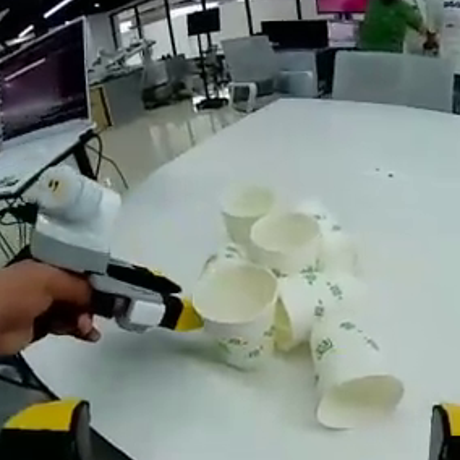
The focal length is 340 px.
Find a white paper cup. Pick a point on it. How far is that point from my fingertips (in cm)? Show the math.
Where the fingertips would meet: pixel (286, 376), depth ~ 12.8 cm
White paper cup: pixel (285, 238), depth ~ 34.8 cm
Forward = object depth - fingertip depth = 34.8 - 12.8 = 22.0 cm
Right of the fingertips ~ 1.7 cm
Down from the fingertips ~ -5.4 cm
Straight-line distance = sqrt(forward**2 + right**2 + down**2) = sqrt(22.0**2 + 1.7**2 + (-5.4)**2) = 22.7 cm
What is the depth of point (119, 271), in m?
0.309
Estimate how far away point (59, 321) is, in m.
0.242
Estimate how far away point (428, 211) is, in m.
0.499
